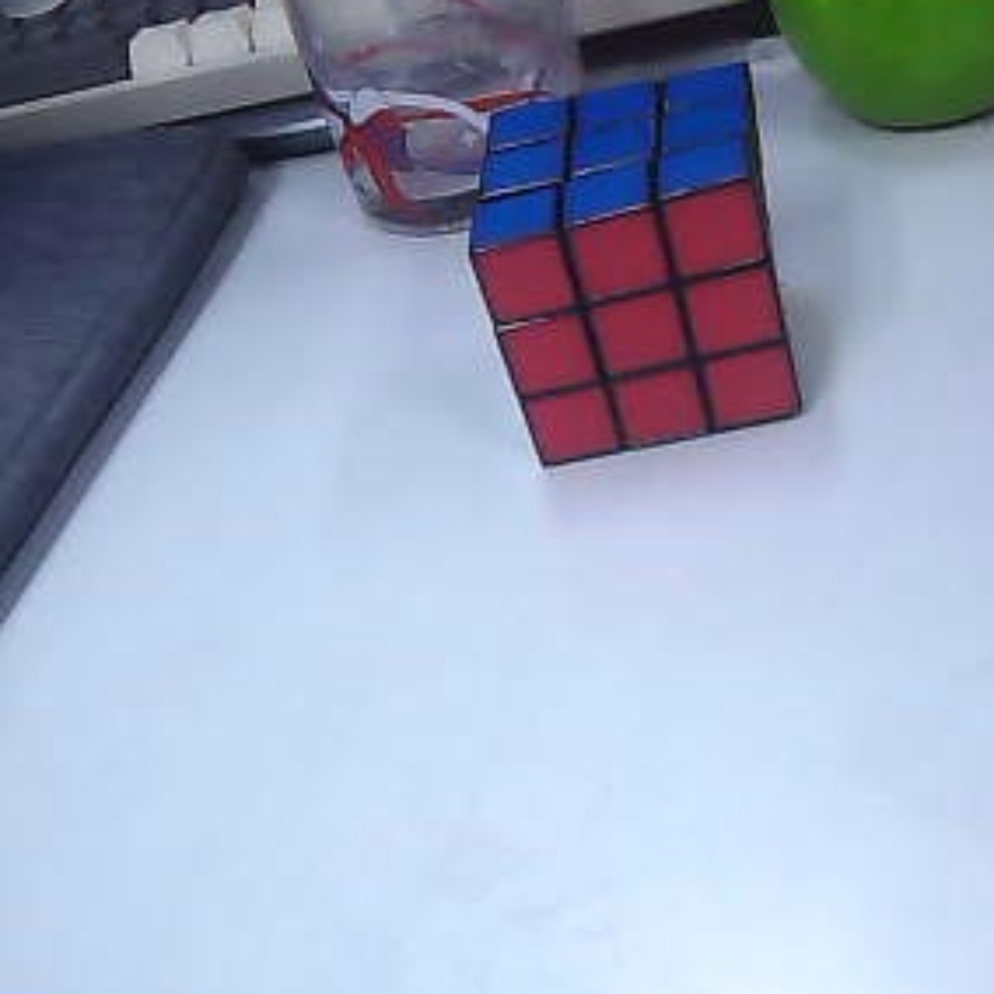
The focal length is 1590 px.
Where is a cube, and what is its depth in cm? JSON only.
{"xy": [624, 260], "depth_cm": 32.2}
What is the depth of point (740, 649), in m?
0.296
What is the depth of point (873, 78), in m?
0.408
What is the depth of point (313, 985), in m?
0.267
